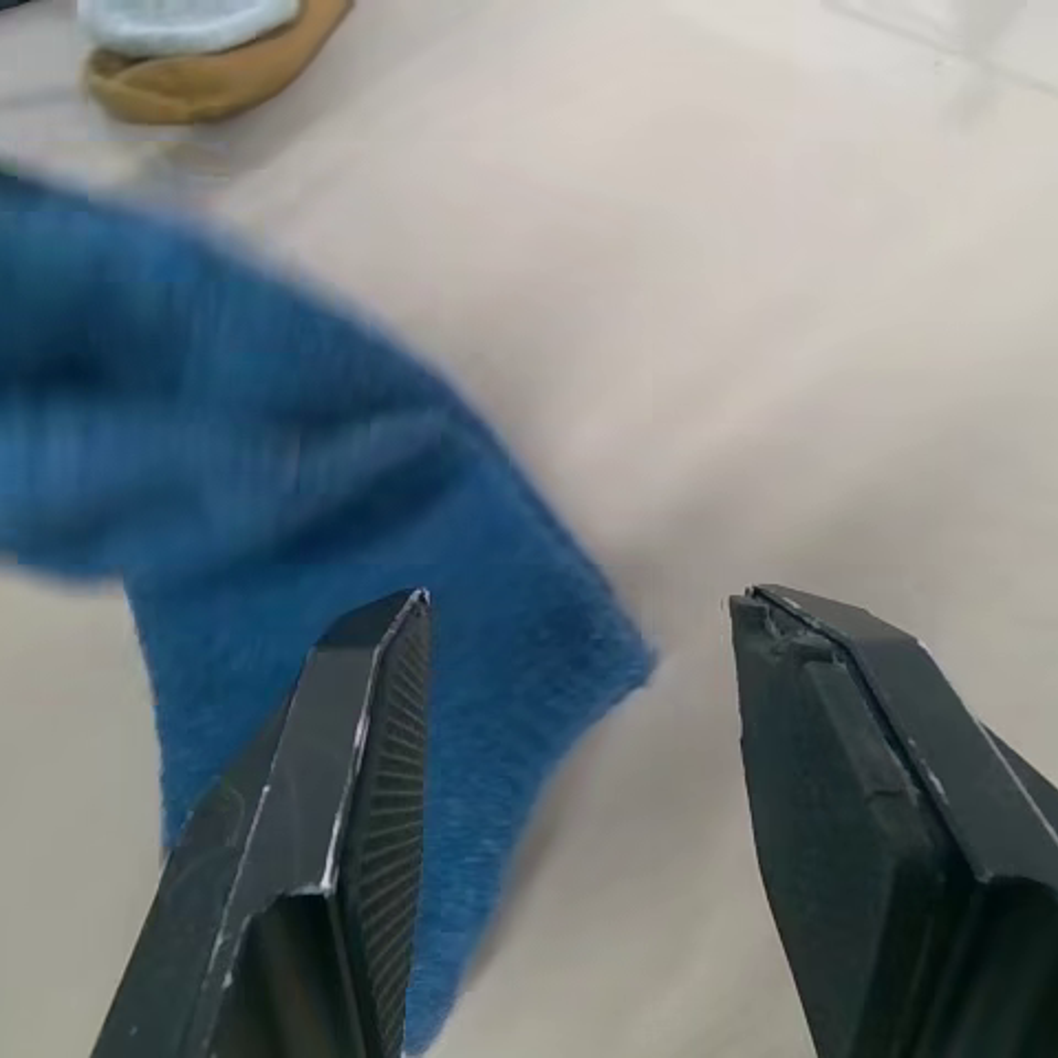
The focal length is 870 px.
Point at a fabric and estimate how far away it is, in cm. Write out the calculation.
Pixel: (186, 89)
Opposite edges: (97, 100), (322, 45)
Apparent size = sqrt((322 - 97)^2 + (100 - 45)^2) = 232 px
Actual size: about 7.5 cm
Depth = focal length * actual size / apparent size = 870 * 7.5 / 232 = 28.1 cm
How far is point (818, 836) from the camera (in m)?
0.070
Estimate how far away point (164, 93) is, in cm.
27.0
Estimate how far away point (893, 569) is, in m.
0.166
